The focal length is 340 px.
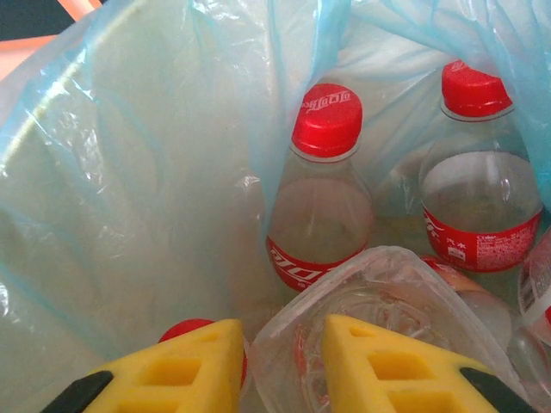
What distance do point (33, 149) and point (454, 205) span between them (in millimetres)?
190

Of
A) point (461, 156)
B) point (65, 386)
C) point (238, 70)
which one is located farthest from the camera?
point (461, 156)

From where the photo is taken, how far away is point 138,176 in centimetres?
10.8

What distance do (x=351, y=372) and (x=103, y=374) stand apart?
0.046 meters

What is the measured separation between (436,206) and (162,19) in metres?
0.167

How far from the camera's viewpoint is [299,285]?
0.200m

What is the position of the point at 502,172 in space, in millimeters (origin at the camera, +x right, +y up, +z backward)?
(115, 19, -171)

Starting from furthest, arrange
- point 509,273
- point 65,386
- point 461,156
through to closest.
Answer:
point 509,273, point 461,156, point 65,386

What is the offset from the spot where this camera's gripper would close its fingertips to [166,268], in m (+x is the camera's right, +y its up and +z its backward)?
(-0.044, 0.012, -0.038)

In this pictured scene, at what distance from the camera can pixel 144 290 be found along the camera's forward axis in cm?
12.0

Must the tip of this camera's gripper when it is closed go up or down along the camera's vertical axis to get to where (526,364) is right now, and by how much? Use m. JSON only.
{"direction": "down", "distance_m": 0.043}

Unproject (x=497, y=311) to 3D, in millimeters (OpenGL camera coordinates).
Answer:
(118, -54, -180)

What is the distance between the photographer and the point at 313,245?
0.178 meters

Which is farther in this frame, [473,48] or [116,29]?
[473,48]

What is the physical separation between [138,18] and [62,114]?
0.033m

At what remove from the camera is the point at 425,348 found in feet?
0.231

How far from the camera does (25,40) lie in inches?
15.49

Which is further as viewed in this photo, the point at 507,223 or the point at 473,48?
the point at 507,223

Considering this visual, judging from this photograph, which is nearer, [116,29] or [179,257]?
[116,29]

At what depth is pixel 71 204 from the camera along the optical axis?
0.303ft

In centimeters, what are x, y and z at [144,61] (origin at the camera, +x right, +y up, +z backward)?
(-3.7, 4.2, -9.6)

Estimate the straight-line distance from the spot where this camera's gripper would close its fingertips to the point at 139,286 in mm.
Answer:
55

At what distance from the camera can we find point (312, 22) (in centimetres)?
11.6

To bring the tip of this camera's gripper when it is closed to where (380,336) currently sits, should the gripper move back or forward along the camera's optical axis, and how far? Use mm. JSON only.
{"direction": "back", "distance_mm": 17}

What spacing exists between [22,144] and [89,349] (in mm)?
58

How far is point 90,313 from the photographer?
0.321 feet

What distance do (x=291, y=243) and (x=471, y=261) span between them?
0.108m
